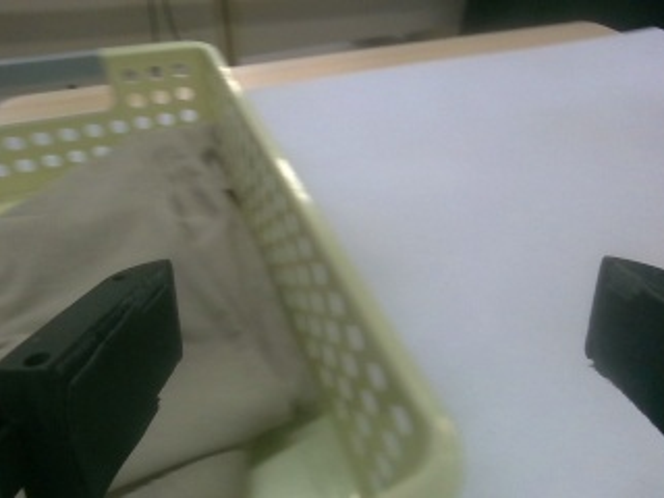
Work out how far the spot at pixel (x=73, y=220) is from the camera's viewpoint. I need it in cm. 23 cm.
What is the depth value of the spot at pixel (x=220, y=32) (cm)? 139 cm.
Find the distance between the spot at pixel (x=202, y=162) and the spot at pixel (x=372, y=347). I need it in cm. 18 cm.
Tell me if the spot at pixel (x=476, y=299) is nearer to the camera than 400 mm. Yes.
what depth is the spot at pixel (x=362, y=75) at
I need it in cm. 45 cm.
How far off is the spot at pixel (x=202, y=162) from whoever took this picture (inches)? 11 in.
